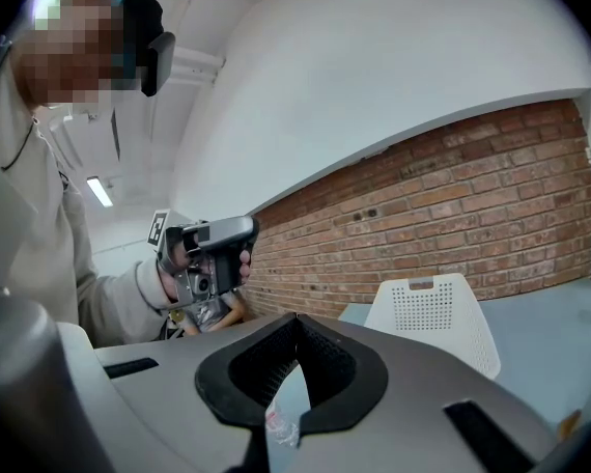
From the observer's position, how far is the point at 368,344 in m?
0.066

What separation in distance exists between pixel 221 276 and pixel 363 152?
594 mm

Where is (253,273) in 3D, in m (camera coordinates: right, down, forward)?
(-0.398, 0.349, 1.437)

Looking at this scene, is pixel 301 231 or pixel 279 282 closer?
pixel 301 231

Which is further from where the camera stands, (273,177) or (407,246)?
(273,177)

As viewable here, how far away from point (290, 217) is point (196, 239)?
2.564 feet

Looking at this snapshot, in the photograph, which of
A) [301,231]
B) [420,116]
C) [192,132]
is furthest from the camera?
[192,132]

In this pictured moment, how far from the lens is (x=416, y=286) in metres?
0.413

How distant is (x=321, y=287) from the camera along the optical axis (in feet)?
3.022

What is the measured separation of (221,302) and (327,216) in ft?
3.308

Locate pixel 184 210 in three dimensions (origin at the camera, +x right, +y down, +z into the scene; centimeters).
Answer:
(-188.2, -44.7, 231.1)

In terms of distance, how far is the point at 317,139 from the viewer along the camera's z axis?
1.888ft

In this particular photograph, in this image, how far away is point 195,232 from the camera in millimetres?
195

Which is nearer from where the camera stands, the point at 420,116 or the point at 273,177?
the point at 420,116

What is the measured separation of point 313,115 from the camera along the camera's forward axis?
1.825ft

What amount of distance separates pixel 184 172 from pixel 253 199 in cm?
187.9

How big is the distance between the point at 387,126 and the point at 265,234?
99.1cm

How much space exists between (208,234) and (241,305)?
112.9cm

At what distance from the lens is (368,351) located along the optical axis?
6.1cm

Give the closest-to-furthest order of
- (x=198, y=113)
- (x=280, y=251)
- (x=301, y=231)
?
(x=301, y=231), (x=280, y=251), (x=198, y=113)

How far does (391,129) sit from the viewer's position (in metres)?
0.396

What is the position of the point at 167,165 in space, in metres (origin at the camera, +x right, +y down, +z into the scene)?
(-2.372, -1.316, 2.287)

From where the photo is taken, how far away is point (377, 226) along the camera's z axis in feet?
2.077
